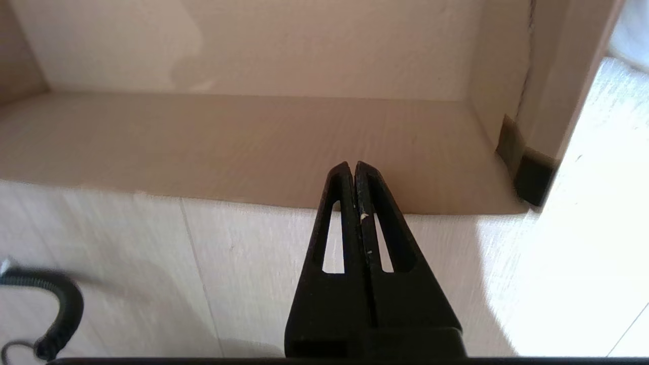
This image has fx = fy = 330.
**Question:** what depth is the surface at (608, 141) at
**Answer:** Roughly 20.6 centimeters from the viewpoint.

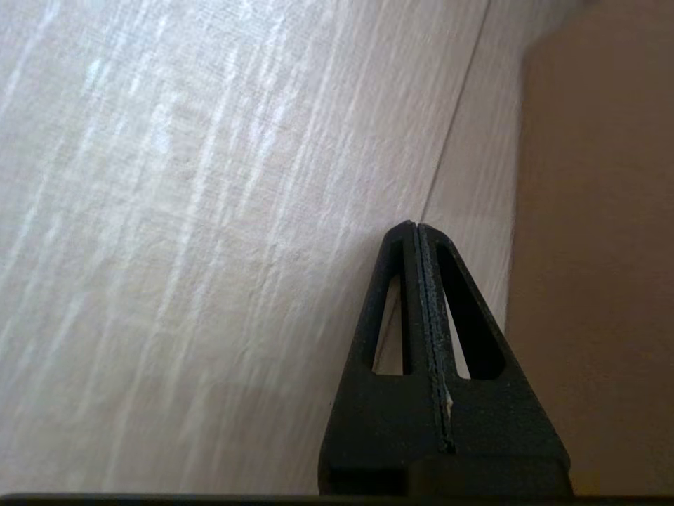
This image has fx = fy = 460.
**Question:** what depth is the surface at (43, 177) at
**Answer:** Roughly 10.4 centimeters from the viewpoint.

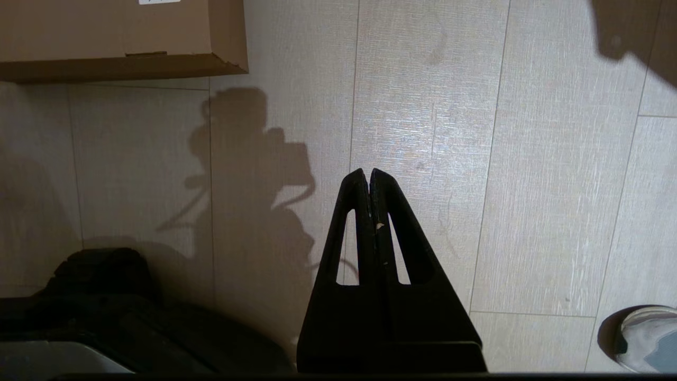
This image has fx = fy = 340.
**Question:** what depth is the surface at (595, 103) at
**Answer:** Roughly 45.8 centimeters from the viewpoint.

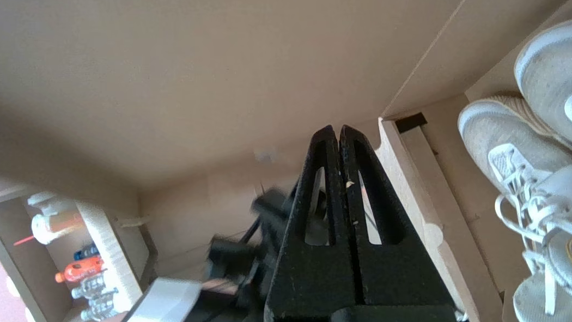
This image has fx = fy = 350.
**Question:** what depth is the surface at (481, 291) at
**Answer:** Roughly 36.1 centimeters from the viewpoint.

